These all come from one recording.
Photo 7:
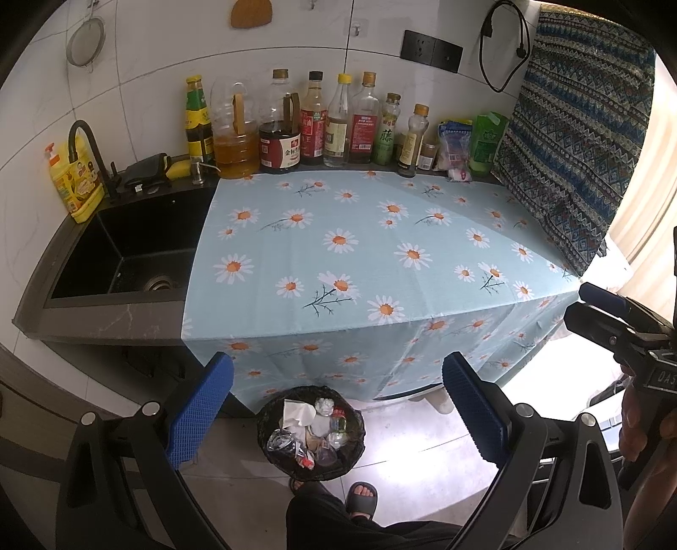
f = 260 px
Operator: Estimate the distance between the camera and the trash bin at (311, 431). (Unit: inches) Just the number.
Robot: 24.0
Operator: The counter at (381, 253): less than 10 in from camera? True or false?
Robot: False.
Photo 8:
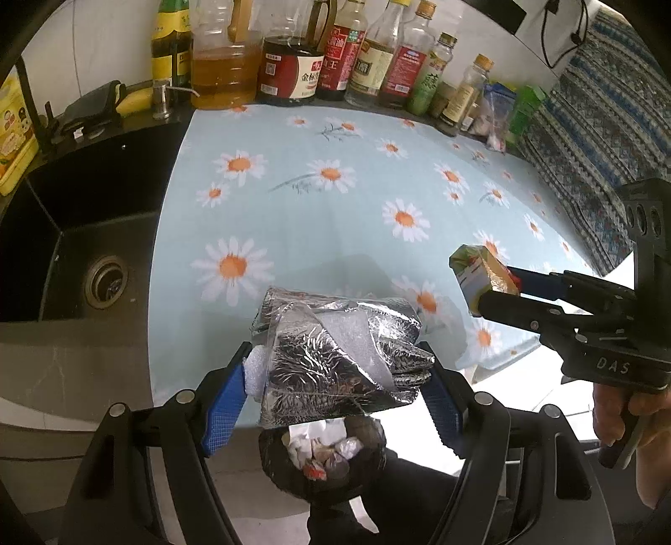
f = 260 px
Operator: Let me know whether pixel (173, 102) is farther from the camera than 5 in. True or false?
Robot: True.
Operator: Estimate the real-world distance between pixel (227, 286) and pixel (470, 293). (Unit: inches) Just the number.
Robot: 7.0
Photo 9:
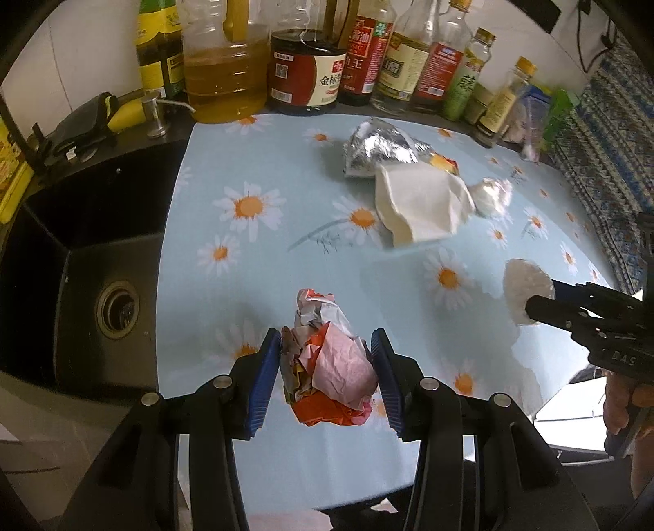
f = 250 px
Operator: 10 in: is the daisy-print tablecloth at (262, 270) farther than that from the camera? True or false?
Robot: False.
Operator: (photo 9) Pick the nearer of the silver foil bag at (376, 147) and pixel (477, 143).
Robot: silver foil bag at (376, 147)
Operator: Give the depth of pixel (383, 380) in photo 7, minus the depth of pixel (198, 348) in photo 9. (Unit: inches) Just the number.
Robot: 17.1
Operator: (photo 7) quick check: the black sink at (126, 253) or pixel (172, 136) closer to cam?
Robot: pixel (172, 136)
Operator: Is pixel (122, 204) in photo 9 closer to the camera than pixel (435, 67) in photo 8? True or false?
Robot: True.
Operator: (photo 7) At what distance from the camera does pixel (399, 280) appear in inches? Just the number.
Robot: 16.2
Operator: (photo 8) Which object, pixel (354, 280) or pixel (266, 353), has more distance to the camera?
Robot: pixel (354, 280)
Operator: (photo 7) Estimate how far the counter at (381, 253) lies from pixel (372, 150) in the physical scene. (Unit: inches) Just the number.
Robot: 14.0
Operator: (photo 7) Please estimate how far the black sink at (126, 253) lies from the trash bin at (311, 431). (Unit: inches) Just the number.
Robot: 29.8
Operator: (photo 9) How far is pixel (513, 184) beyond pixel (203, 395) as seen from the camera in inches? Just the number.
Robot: 10.1
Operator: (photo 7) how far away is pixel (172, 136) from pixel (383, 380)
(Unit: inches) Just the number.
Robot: 33.4
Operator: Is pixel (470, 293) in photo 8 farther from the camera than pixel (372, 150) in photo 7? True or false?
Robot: False.
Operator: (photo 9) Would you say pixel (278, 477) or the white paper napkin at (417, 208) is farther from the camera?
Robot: white paper napkin at (417, 208)
